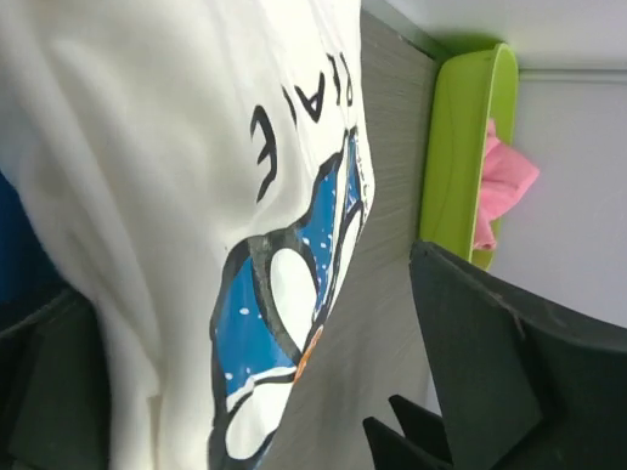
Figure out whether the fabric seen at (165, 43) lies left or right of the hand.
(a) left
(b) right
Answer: (a)
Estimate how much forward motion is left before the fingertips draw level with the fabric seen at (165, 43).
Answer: 0.8 cm
